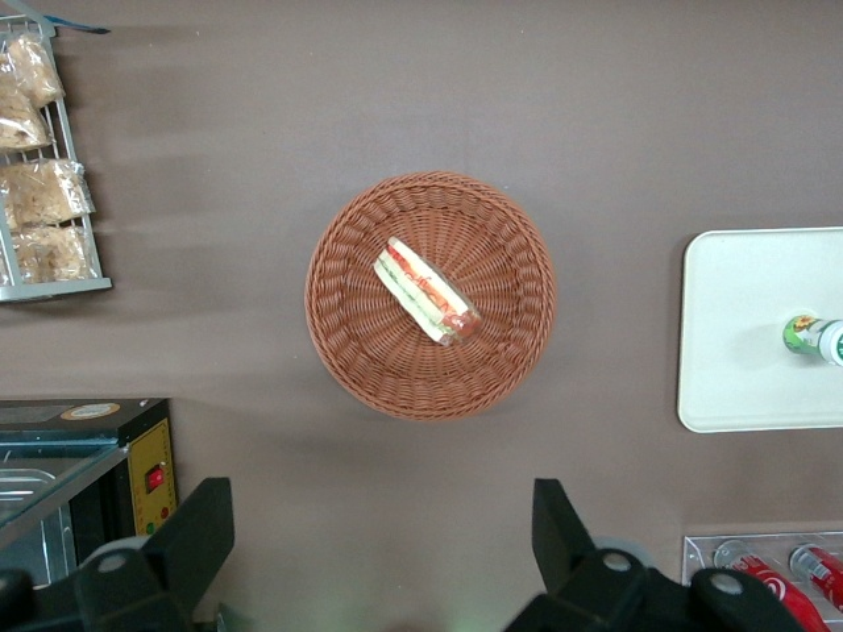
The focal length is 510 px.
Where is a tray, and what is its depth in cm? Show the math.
Pixel: (751, 279)
Opposite edges: (760, 231), (760, 429)
Span in the image = 429 - 231 = 198 px
True span: about 25.4 cm
Distance from the camera = focal length * true span / span in the image = 510 * 25.4 / 198 = 65.4 cm
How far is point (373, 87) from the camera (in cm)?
58.5
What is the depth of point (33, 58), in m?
0.528
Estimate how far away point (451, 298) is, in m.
0.548
